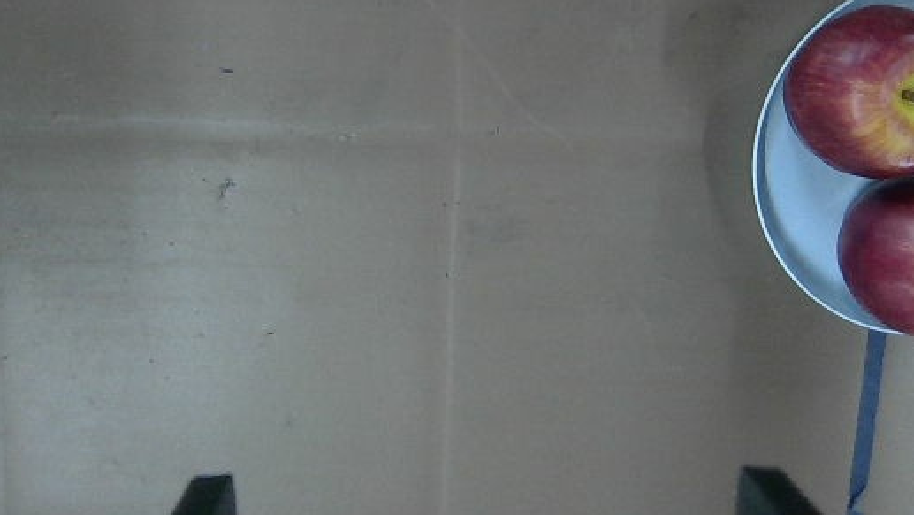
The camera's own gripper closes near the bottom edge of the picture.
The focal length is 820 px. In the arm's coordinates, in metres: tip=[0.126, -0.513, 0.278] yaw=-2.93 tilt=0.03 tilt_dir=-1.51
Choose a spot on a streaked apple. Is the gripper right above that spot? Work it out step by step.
Streaked apple: at (883, 89)
Going straight down, the gripper lands at: (445, 264)
Gap right in the image ≈ 0.190 m
Gap up in the image ≈ 0.085 m
Image right, in the arm's axes = (cos(yaw), sin(yaw)) = (cos(-2.93), sin(-2.93)) = (-0.978, -0.210)
Image up, in the arm's axes = (-sin(yaw), cos(yaw)) = (0.210, -0.978)
Move = gap right · image right + gap up · image up = 0.190 · (-0.978, -0.210) + 0.085 · (0.210, -0.978) = (-0.168, -0.123) m
New position = tip + move = (0.126, -0.513) + (-0.168, -0.123) = (-0.042, -0.636) m
Length of the move = √((-0.168)² + (-0.123)²) = 0.208 m
Lined up (within 0.02 m)? 0.208 ≥ 0.02, so no
